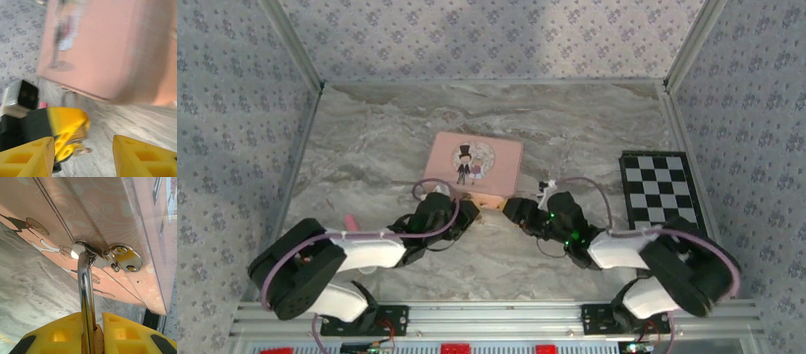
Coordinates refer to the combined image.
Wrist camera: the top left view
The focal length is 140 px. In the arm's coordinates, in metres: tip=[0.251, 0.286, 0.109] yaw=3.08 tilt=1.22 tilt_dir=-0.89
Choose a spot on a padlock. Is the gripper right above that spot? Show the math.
Padlock: at (81, 134)
Going straight down, the gripper lands at: (171, 139)
Offset right in the picture ≈ -0.069 m
Offset up in the picture ≈ 0.007 m
Picture right, in the arm's axes = (cos(yaw), sin(yaw)) = (cos(3.08), sin(3.08)) = (-0.998, 0.062)
Picture up, in the arm's axes = (-sin(yaw), cos(yaw)) = (-0.062, -0.998)
Move = offset right × picture right + offset up × picture up = -0.069 × (-0.998, 0.062) + 0.007 × (-0.062, -0.998) = (0.068, -0.011) m
Target = tip + move = (0.251, 0.286) + (0.068, -0.011) = (0.319, 0.275) m
Distance to move = √(0.068² + (-0.011)²) = 0.069 m
Lined up (within 0.02 m)? 0.069 ≥ 0.02, so no
